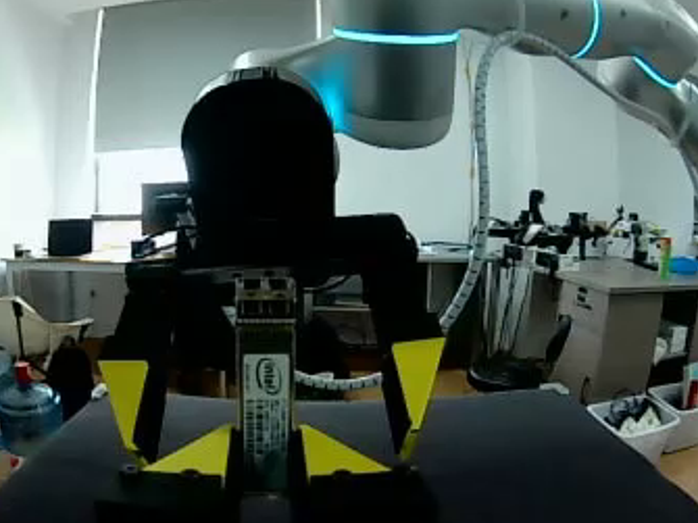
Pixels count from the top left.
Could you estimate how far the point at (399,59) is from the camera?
289 mm.
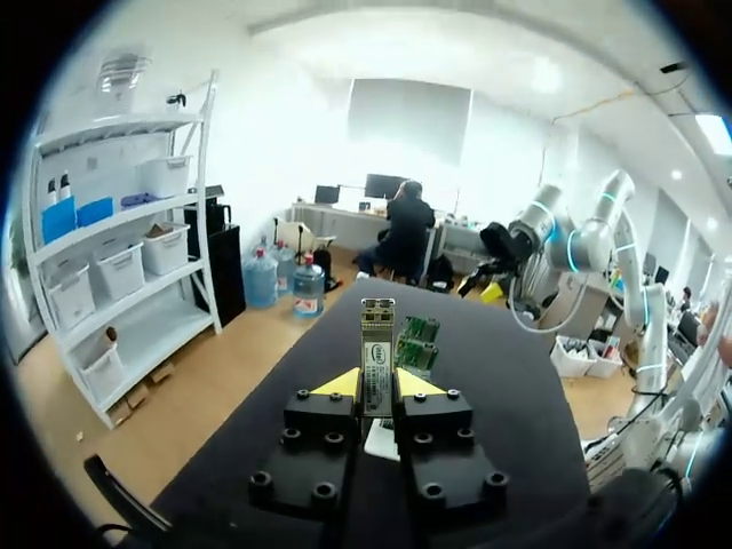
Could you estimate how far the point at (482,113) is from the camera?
2319 mm.
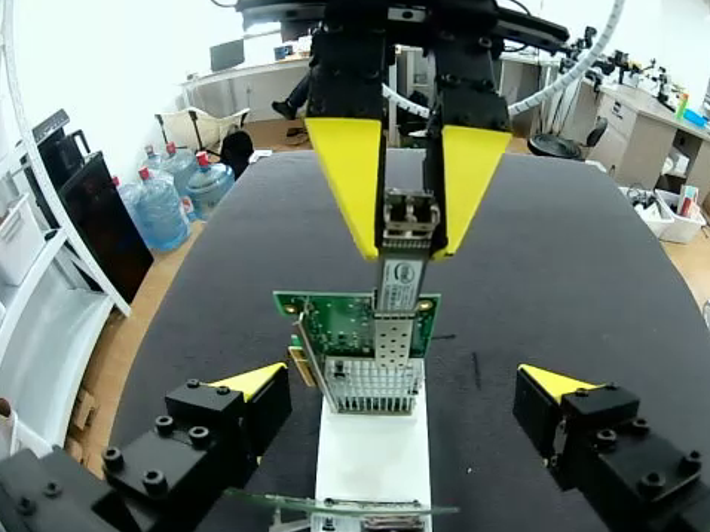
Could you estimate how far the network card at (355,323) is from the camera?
137 mm.
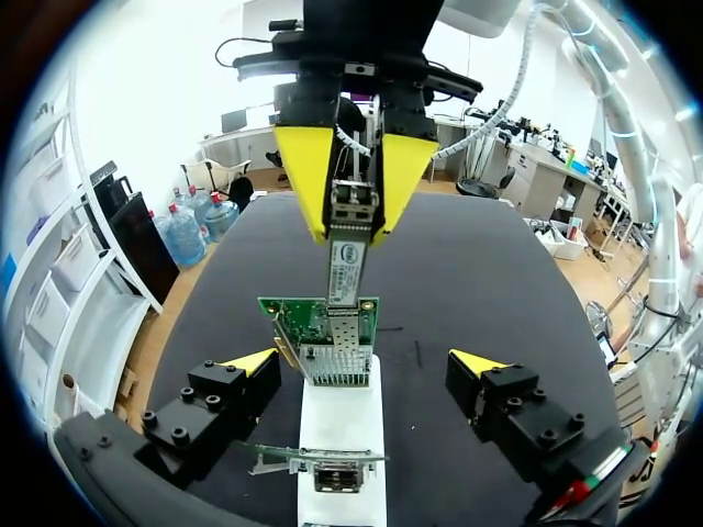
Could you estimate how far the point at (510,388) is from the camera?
61 mm.
